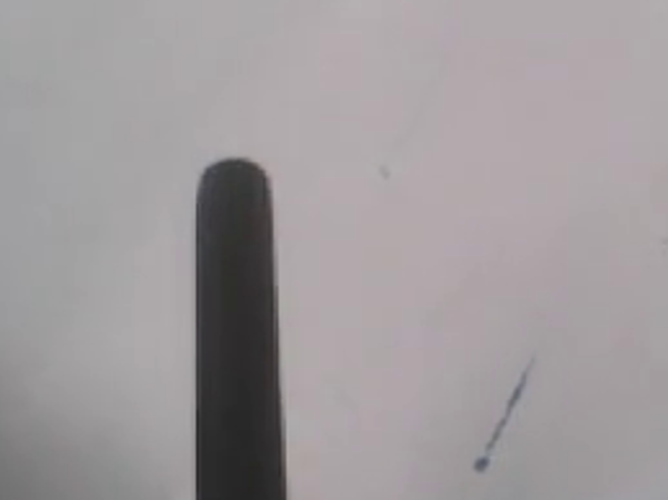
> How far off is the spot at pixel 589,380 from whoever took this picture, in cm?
16.0 centimeters
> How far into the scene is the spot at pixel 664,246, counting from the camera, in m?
0.166 meters
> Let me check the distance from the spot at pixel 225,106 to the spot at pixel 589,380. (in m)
0.070 meters
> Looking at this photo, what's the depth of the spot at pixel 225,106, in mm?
196 millimeters
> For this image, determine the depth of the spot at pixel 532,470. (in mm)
156 millimeters
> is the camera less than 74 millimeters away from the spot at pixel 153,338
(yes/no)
no
